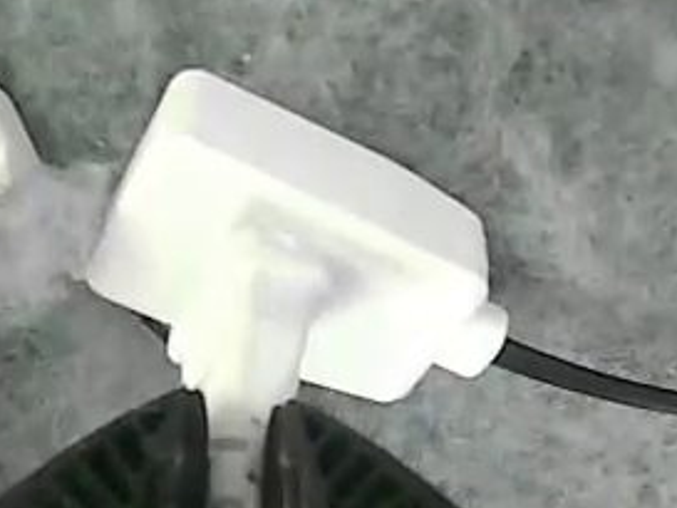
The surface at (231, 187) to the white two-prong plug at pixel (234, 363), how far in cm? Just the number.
2.1

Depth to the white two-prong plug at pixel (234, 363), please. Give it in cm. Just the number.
13.1

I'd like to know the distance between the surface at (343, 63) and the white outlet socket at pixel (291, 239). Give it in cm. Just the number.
3.5

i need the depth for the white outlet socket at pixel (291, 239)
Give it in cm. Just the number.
12.9

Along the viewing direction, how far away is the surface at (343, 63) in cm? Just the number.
15.3

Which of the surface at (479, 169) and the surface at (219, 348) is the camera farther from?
surface at (479, 169)

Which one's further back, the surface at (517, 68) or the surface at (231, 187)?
surface at (517, 68)

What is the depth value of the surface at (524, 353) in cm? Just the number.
17.1

